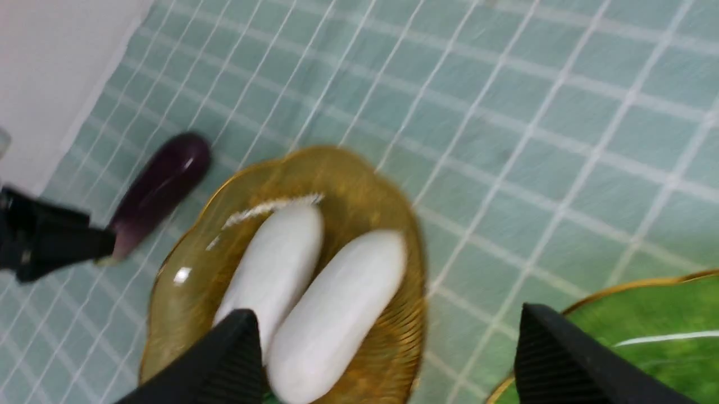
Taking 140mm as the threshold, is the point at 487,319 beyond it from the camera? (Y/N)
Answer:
Y
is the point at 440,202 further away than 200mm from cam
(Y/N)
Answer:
Y
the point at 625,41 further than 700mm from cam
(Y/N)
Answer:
N
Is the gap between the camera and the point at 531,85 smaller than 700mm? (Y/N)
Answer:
Y
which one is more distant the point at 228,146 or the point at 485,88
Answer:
point at 228,146
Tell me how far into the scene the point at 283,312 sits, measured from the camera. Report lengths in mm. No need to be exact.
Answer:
367
